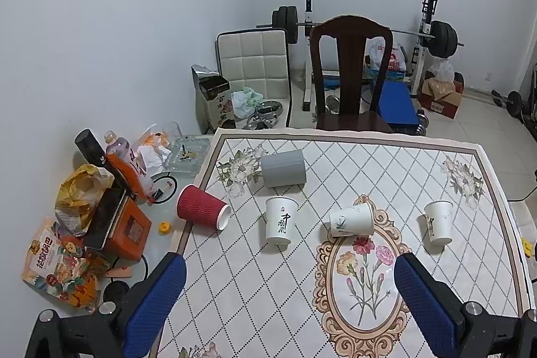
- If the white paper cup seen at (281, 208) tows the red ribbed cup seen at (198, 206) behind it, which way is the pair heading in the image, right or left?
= right
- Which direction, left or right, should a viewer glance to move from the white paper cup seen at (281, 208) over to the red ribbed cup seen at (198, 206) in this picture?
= left
